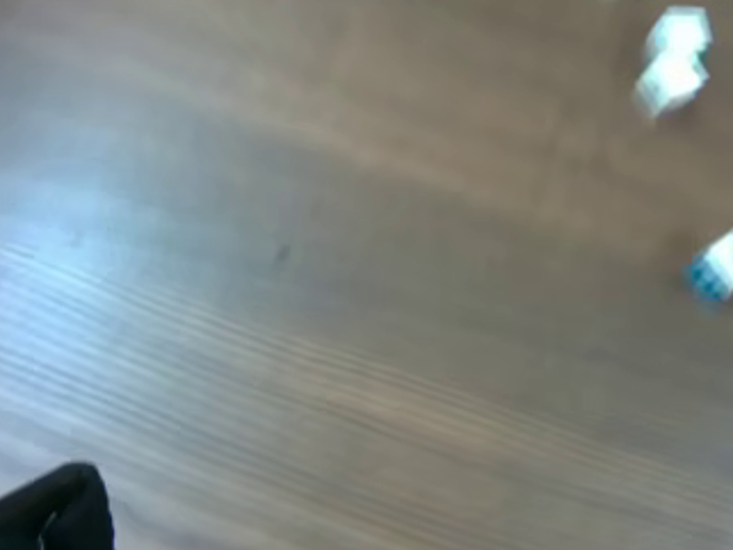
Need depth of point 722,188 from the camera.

19.7 in or so.

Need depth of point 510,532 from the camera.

16.7 in or so.

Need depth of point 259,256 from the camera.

18.1 in or so.

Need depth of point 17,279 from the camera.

17.5 in or so.

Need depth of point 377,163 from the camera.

19.0 in or so.

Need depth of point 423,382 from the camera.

17.5 in or so.

